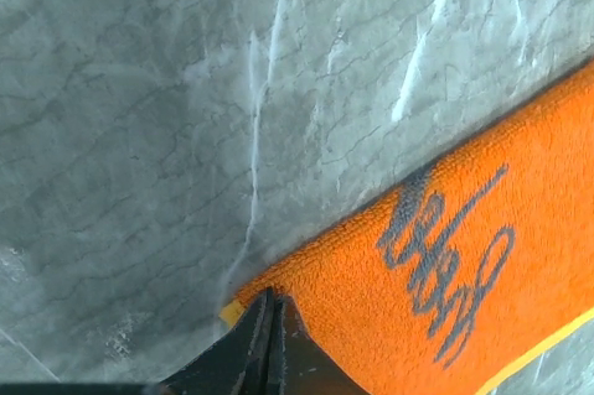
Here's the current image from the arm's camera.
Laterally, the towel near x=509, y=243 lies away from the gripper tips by 9 cm right.
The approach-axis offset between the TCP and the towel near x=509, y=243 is 4 cm.
